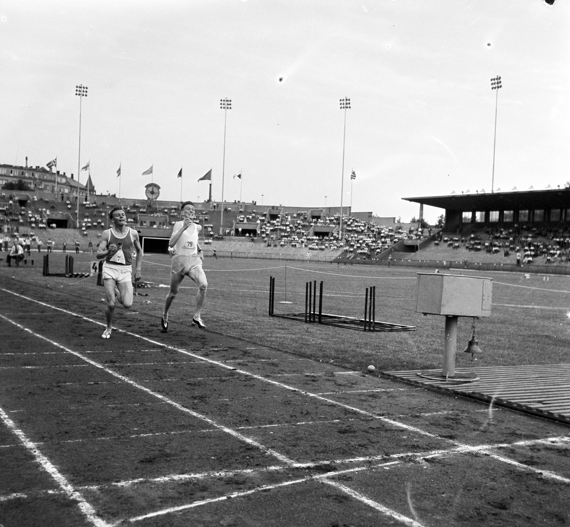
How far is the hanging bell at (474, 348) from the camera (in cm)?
999.6
